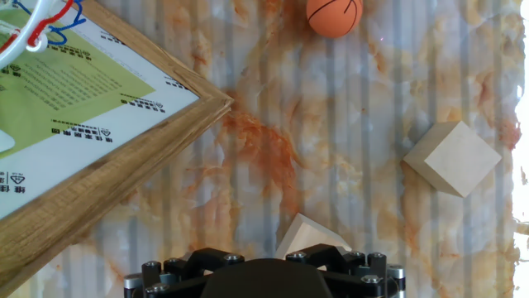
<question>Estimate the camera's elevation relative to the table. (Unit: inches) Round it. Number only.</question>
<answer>17</answer>
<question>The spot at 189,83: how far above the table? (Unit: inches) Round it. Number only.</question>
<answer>1</answer>
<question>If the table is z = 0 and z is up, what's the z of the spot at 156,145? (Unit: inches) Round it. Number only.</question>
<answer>6</answer>
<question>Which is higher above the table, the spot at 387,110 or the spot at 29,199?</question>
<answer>spot at 29,199</answer>
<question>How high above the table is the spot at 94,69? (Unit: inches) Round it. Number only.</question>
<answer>4</answer>
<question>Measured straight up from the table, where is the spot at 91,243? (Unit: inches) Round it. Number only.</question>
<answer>0</answer>
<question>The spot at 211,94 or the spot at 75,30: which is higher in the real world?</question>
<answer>spot at 75,30</answer>
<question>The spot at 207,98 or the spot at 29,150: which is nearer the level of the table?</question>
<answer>spot at 207,98</answer>
